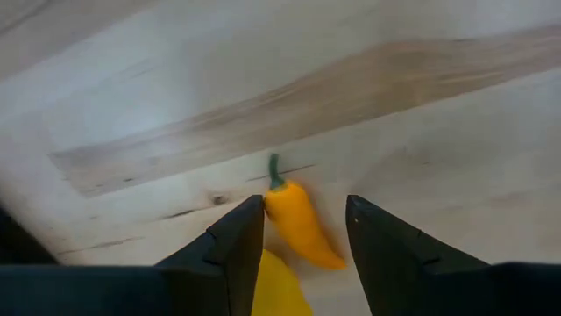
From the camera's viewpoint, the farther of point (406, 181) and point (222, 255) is point (406, 181).
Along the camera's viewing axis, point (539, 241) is 11 centimeters out.
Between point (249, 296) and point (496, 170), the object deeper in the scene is point (496, 170).
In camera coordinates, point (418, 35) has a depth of 8 centimeters.
